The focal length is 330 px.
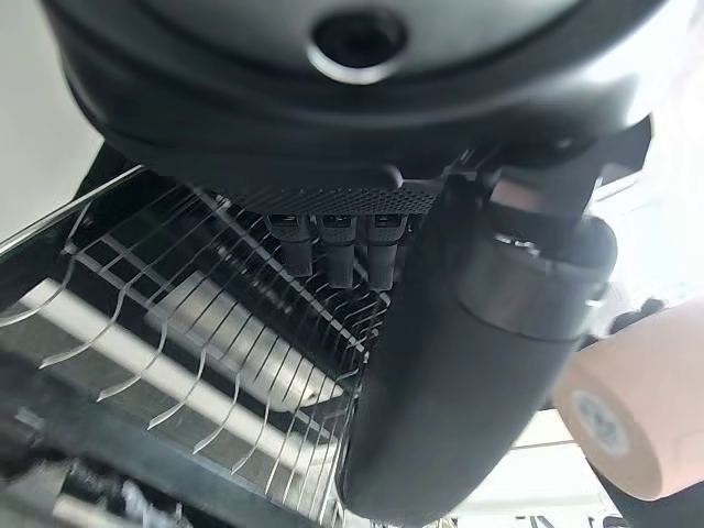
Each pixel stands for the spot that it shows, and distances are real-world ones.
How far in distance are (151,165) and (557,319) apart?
77 millimetres

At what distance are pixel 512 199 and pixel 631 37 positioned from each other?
0.023 metres

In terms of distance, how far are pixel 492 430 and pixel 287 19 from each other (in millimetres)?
81

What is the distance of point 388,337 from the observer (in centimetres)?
7.3

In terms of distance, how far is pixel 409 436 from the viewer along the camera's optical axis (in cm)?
7.8

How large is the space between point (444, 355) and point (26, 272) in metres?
0.260

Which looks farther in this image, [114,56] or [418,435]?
[418,435]

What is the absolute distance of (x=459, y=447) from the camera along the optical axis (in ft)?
0.251

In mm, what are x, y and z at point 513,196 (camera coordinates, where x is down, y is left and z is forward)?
(-13, -24, 54)

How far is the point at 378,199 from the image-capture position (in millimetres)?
85

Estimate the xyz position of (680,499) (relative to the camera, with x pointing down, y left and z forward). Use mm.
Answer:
(157, -221, 230)

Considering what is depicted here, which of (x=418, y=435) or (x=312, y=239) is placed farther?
(x=312, y=239)

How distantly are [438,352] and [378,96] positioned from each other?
0.046 metres

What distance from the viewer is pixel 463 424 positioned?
73 mm

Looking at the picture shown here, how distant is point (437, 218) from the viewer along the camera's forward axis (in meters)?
0.061

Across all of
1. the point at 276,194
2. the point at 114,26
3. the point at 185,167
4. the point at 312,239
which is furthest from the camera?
the point at 312,239

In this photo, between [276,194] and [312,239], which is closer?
[276,194]

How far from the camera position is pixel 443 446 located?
0.254 ft

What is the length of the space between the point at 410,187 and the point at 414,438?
5.9 cm

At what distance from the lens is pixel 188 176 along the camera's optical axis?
0.064 meters

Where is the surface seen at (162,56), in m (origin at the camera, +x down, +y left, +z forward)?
(-0.029, 0.027, 0.043)

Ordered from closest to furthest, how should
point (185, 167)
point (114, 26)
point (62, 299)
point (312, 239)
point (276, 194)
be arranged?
point (114, 26), point (185, 167), point (276, 194), point (312, 239), point (62, 299)

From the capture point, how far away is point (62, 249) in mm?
215
